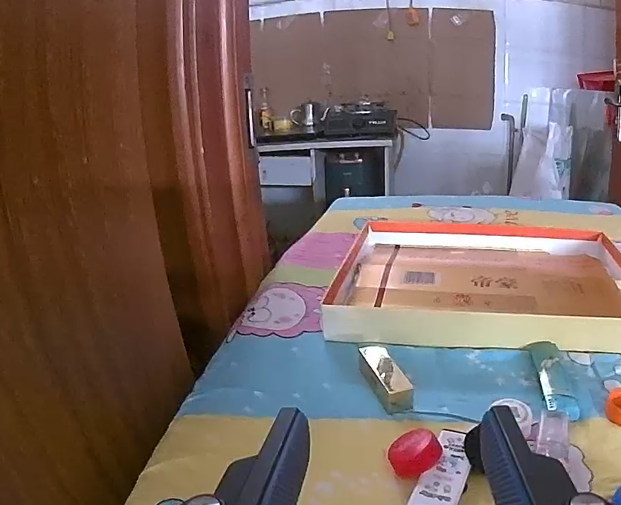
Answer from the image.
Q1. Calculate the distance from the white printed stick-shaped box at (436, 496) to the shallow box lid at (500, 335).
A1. That's roughly 6.6 inches.

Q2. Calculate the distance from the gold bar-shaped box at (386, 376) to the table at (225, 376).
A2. That's roughly 5.0 inches.

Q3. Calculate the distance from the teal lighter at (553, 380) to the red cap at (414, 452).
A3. That's roughly 5.0 inches.

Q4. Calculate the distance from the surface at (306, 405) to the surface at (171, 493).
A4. That's roughly 4.4 inches.

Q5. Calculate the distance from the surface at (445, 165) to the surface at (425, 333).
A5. That's roughly 83.3 inches.

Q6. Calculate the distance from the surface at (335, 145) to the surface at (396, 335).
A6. That's roughly 64.8 inches.

